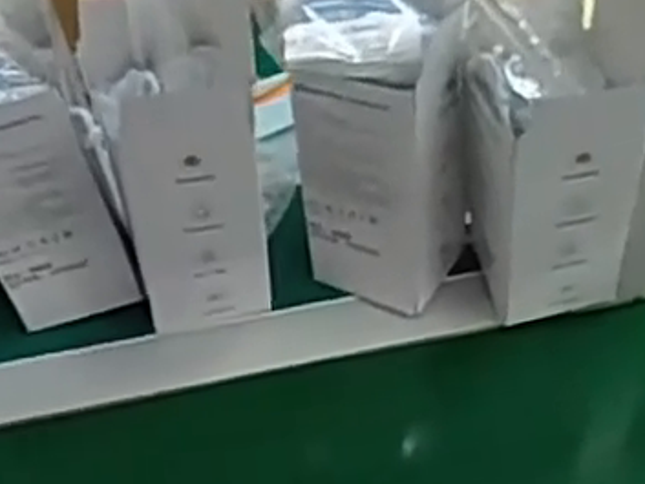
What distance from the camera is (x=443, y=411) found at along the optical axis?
83.7 cm

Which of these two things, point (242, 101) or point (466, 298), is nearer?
point (242, 101)

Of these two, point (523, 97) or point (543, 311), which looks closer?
point (523, 97)

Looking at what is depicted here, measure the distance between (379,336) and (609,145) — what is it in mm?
213

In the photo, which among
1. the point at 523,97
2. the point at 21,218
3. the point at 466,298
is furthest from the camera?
the point at 466,298

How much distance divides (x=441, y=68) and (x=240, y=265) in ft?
0.527

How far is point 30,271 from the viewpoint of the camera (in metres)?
0.686

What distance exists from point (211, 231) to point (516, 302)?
183 mm

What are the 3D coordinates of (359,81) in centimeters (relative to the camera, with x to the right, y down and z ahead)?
(1.9, -8.1, 61.1)

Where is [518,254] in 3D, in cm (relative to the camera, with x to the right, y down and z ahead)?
(10.9, 0.7, 66.1)

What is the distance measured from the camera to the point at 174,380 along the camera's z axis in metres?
0.748

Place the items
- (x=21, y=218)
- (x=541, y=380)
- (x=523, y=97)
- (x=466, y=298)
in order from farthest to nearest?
1. (x=541, y=380)
2. (x=466, y=298)
3. (x=21, y=218)
4. (x=523, y=97)

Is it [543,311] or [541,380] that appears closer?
[543,311]

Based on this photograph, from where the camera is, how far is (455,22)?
619mm

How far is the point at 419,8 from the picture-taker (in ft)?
2.046

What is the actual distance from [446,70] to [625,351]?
0.274 meters

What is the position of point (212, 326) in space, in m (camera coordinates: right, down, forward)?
(-0.066, 0.051, 0.717)

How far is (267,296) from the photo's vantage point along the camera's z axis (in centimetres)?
70.8

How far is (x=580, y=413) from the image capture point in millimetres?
831

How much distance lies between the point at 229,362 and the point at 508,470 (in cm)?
24.0

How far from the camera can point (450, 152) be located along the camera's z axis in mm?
673

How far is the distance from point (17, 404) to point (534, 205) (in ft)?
1.056

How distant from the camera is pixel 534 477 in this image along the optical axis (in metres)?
0.860
